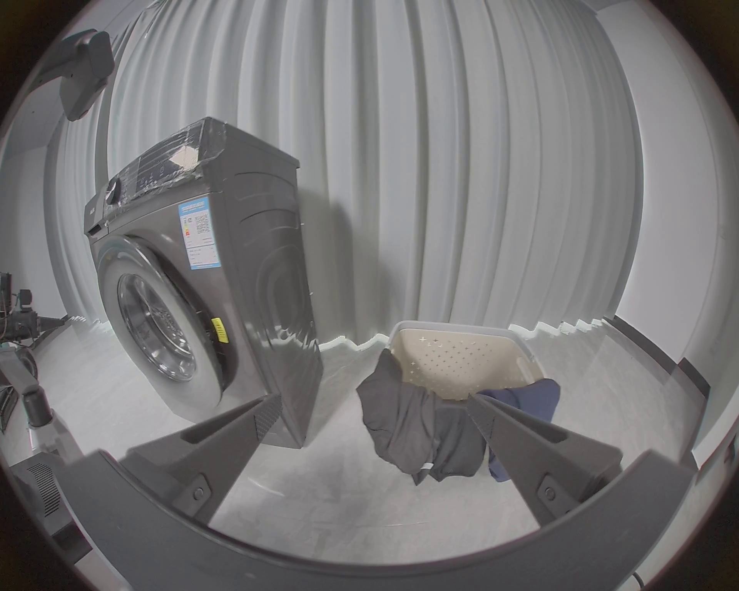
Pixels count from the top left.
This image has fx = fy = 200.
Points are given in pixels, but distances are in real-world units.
A straight line from pixel (485, 311) to pixel (326, 475) would be 100.7 centimeters long.
In this image, the depth of pixel (326, 475) is roughly 45.2 centimeters.
Measured from the camera, pixel (214, 303) is 29.6 centimeters away.
From the camera's viewpoint, the farther of pixel (191, 310) and pixel (329, 224) is pixel (329, 224).
The distance between the lens and pixel (224, 389) is 39.2 centimeters.
